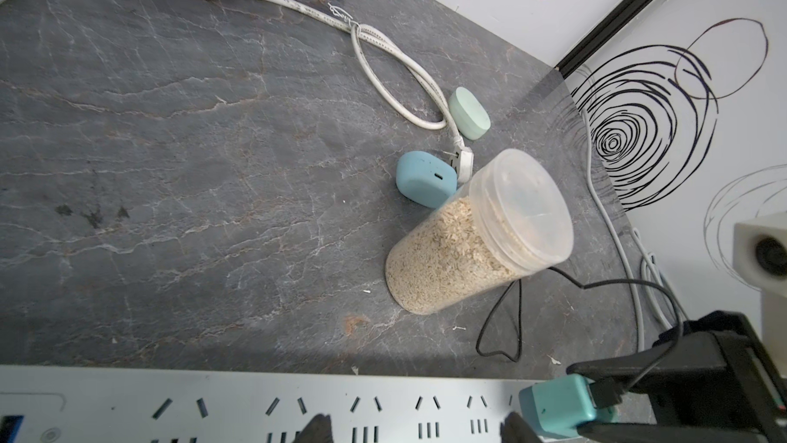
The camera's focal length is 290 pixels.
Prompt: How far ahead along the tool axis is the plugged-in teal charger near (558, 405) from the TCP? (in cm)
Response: 7.3cm

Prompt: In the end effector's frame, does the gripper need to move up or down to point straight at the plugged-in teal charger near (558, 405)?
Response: down

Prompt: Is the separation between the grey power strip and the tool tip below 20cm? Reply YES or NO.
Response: YES

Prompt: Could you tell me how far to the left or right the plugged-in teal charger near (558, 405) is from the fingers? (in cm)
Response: right 9.8cm

